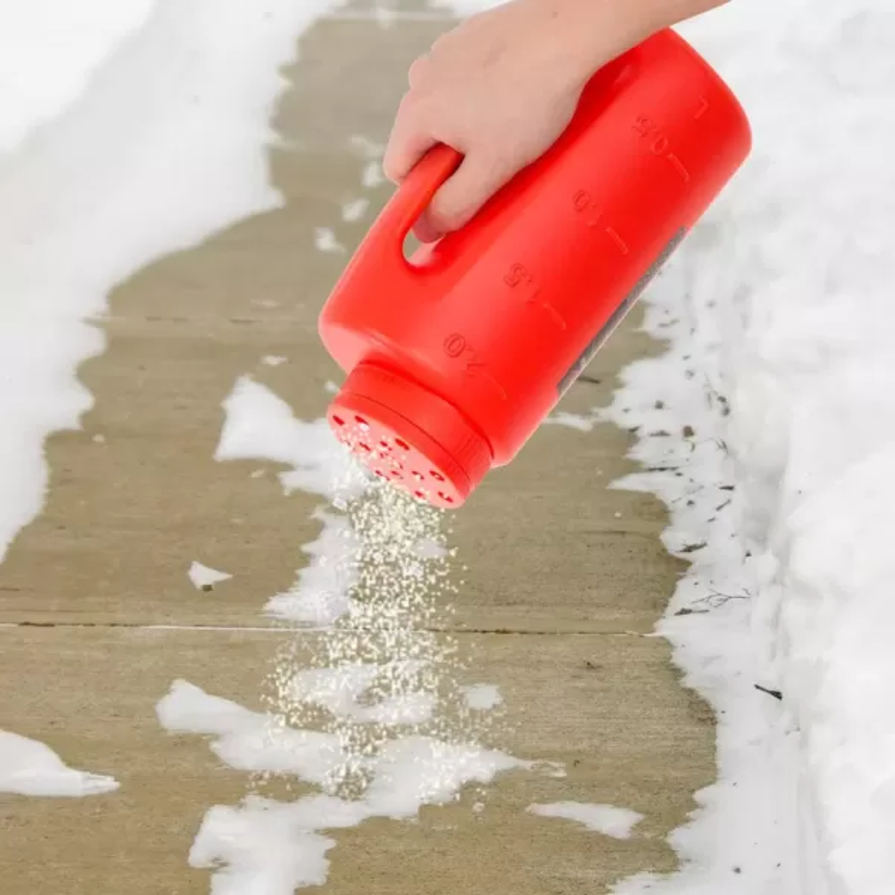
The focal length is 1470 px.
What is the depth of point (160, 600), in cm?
92.3
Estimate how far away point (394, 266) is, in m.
0.746
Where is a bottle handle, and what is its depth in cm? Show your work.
Position in the image: (412, 200)
Edges: (375, 251), (451, 146)
Size in pixels = √((451 − 375)² + (251 − 146)²) = 130 px
Physical size ≈ 6.6 cm
Depth = focal length × physical size / size in pixels = 1470 × 6.6 / 130 = 74.6 cm
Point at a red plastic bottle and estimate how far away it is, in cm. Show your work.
Position in the image: (525, 272)
Edges: (355, 446), (713, 75)
Size in pixels = √((713 − 355)² + (446 − 75)²) = 516 px
Physical size ≈ 26.4 cm
Depth = focal length × physical size / size in pixels = 1470 × 26.4 / 516 = 75.2 cm
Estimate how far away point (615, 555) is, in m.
0.937
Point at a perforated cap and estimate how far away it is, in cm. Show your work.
Position in the image: (409, 436)
Edges: (342, 388), (478, 484)
Size in pixels = √((478 − 342)² + (484 − 388)²) = 166 px
Physical size ≈ 8.4 cm
Depth = focal length × physical size / size in pixels = 1470 × 8.4 / 166 = 74.4 cm
